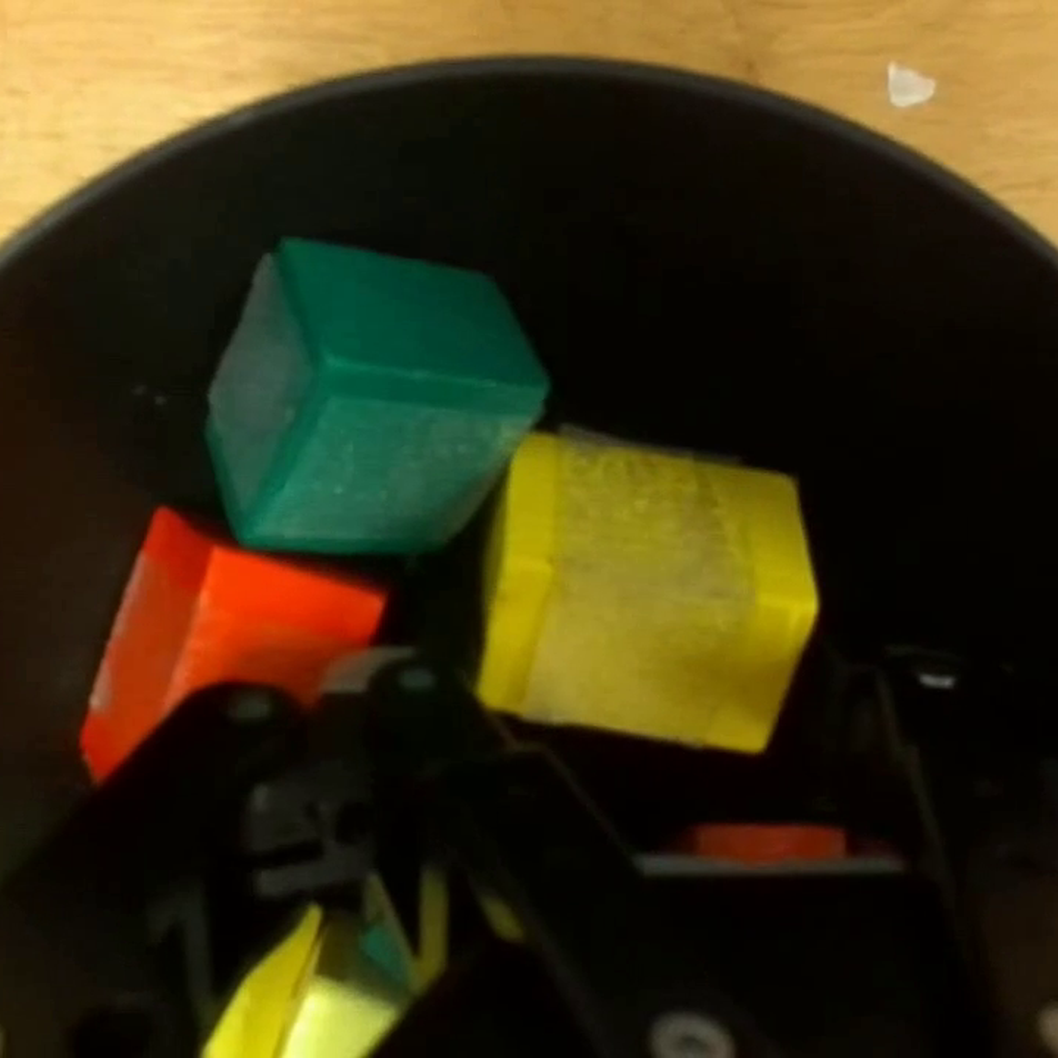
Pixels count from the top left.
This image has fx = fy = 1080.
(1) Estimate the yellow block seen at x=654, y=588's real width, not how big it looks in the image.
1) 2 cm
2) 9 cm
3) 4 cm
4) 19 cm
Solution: 3)
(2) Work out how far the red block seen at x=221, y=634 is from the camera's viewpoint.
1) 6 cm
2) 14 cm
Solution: 2)
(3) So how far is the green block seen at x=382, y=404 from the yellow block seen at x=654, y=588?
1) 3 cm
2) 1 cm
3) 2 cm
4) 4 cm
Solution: 4)
